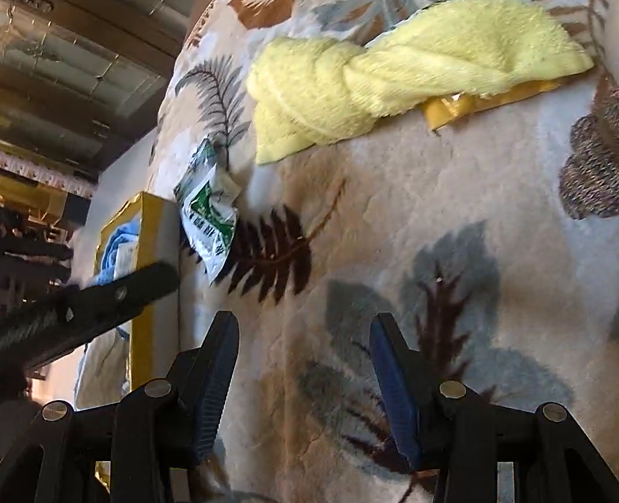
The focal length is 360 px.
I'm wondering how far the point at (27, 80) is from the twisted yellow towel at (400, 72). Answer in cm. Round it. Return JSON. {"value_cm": 200}
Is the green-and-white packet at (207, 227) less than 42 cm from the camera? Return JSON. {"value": true}
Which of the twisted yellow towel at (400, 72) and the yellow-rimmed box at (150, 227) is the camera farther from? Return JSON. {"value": "yellow-rimmed box"}
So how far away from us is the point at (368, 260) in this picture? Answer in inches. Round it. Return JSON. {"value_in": 7}
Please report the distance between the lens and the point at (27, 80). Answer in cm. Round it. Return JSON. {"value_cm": 124}
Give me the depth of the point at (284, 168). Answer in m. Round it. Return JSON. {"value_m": 0.24}
